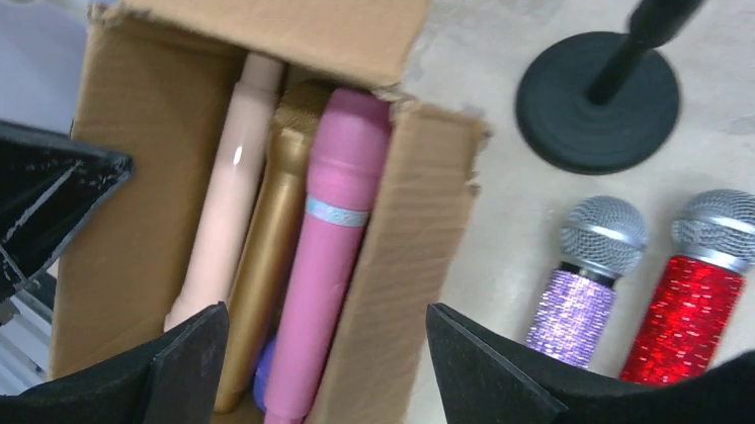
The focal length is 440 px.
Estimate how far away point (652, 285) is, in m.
0.304
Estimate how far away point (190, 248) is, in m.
0.311
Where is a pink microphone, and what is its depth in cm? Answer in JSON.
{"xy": [351, 140], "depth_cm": 22.9}
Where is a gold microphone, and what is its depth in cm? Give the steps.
Pixel: (279, 208)
Opposite edges: (229, 411), (308, 81)
Size in the image = √((308 - 229)² + (411 - 81)²) = 339 px
Real size ≈ 22.7 cm
Depth = focal length × real size / size in the image = 440 × 22.7 / 339 = 29.5 cm
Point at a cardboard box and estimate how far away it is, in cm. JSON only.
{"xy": [324, 11], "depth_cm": 17.4}
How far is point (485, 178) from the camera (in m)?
0.348
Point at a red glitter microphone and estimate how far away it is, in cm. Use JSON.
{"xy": [702, 281], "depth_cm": 26.5}
